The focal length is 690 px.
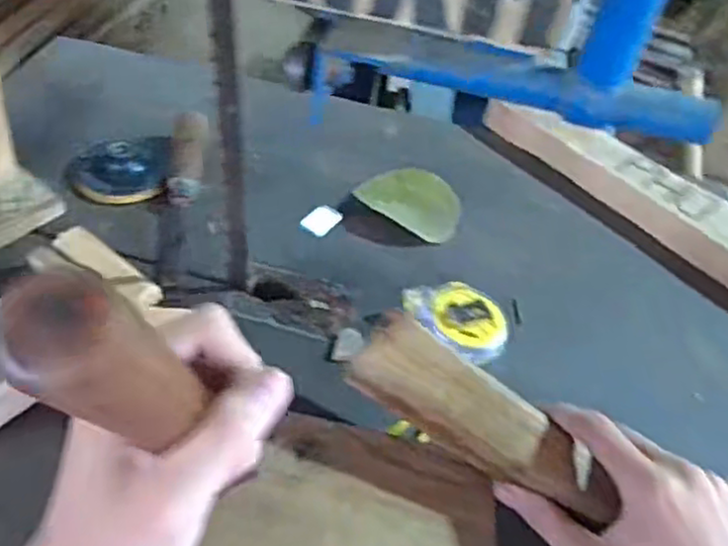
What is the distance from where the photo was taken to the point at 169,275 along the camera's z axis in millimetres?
559

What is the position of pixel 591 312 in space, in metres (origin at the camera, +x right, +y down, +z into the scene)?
(0.191, 0.029, 0.620)

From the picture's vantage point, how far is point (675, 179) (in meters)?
0.70

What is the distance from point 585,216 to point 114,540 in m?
0.58

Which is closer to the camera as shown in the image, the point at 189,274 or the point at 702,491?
the point at 702,491

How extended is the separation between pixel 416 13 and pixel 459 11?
0.080ft

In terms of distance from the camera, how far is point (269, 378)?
25.9 centimetres

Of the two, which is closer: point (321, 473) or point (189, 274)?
point (321, 473)

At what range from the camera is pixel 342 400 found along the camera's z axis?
50.9 centimetres

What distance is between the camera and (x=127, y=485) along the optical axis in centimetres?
24.7

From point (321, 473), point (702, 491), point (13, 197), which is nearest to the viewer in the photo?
point (702, 491)

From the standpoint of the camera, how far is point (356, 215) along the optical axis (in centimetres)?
64.8

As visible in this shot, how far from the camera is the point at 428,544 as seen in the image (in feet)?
1.39

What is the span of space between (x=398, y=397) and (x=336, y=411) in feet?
0.26

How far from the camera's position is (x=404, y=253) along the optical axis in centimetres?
63.0

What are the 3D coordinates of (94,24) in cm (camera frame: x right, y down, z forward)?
(-78.0, -71.9, 186.1)

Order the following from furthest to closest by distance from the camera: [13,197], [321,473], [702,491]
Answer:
[13,197] → [321,473] → [702,491]

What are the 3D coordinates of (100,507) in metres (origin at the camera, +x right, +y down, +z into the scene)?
(-0.096, 0.083, 0.252)

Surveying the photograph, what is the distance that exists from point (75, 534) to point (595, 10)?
34.9cm

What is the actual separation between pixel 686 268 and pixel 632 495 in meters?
0.35

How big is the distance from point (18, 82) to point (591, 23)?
0.58 m

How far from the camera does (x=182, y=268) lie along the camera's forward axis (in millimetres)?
564
